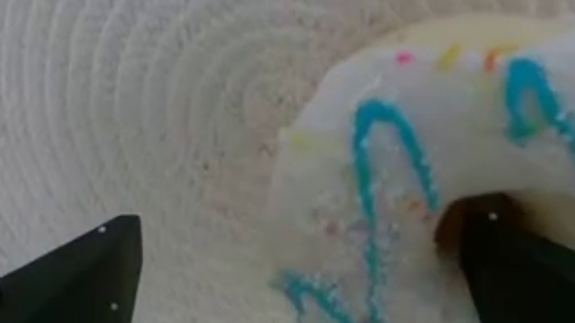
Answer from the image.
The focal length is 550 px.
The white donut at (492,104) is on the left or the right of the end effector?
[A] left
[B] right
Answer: [B]
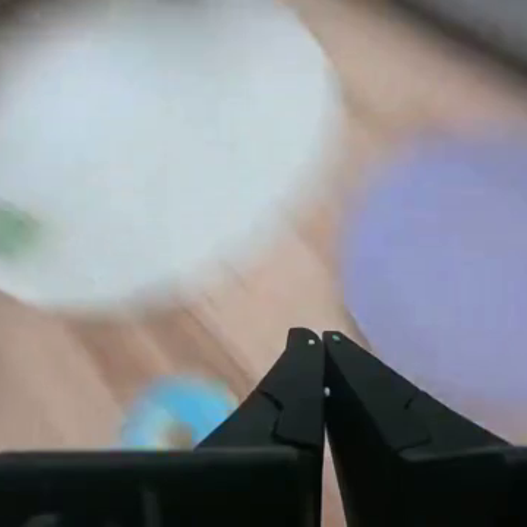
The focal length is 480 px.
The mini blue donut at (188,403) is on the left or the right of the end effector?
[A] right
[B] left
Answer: [B]
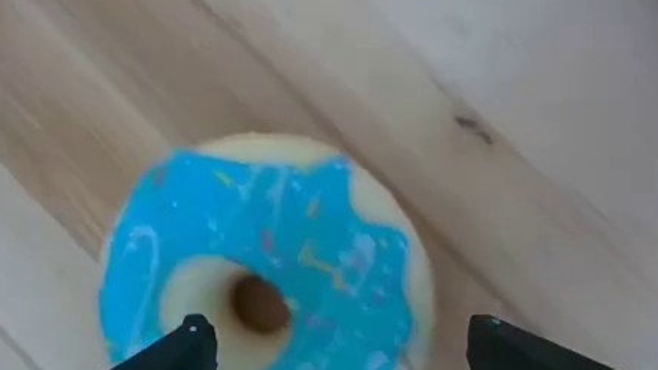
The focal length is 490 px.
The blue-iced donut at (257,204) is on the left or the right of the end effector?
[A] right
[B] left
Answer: [B]
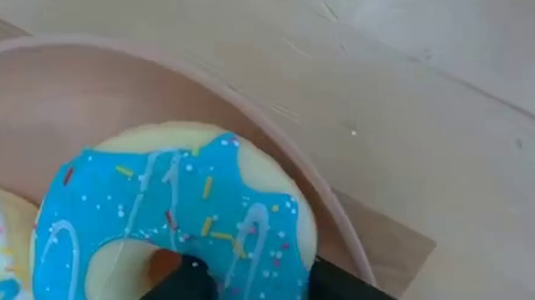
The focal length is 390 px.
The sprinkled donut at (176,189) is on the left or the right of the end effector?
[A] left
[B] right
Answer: [A]
